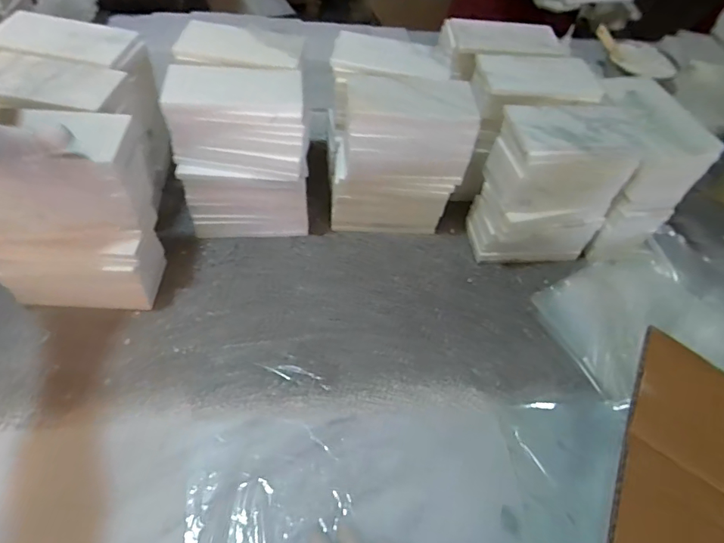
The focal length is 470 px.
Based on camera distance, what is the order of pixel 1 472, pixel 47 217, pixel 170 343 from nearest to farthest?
pixel 1 472 < pixel 47 217 < pixel 170 343

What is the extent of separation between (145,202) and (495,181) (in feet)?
1.39

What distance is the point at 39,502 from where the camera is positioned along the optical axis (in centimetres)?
41.7

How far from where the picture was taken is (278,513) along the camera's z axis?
0.44 metres

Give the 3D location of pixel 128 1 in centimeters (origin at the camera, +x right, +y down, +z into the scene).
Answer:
(-48.5, -56.3, 98.3)

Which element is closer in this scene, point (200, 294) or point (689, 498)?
point (689, 498)

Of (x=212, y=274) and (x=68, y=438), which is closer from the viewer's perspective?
(x=68, y=438)

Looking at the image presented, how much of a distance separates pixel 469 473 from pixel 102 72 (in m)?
0.59

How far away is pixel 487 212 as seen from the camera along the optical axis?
0.64m

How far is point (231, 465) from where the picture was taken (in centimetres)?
46.0

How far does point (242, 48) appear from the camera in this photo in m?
0.58

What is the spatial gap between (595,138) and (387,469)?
433 mm

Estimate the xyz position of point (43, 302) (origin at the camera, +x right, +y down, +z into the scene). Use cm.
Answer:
(-35.6, 3.4, 52.7)

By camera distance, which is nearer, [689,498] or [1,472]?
[689,498]

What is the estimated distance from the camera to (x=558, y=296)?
0.64m

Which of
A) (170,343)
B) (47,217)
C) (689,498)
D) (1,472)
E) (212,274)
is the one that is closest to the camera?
(689,498)

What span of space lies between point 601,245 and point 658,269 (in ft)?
0.27

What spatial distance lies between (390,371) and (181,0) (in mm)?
1016

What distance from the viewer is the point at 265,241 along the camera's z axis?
65.9 cm

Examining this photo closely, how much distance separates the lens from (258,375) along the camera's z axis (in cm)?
53.3

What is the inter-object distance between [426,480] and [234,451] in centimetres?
19.6

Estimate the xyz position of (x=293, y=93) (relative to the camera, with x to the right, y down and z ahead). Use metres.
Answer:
(-0.078, -0.204, 0.540)

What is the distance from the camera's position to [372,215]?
2.178 feet
